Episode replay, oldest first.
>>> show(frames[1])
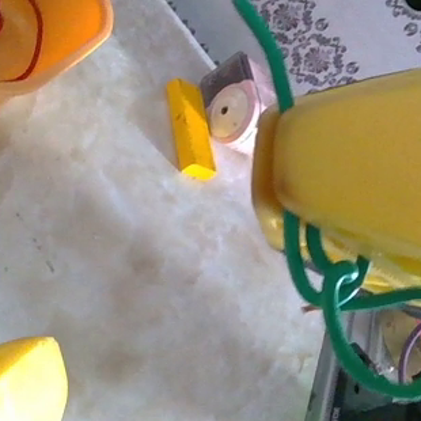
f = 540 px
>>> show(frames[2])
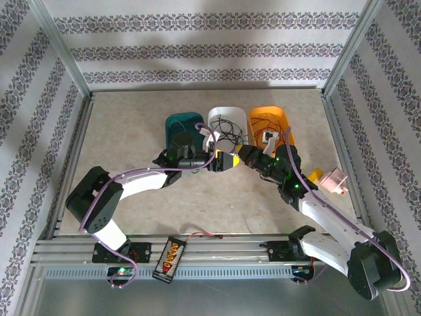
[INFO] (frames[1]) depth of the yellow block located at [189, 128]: 17.4 inches.
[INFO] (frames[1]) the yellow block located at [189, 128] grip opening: 1.3 inches.
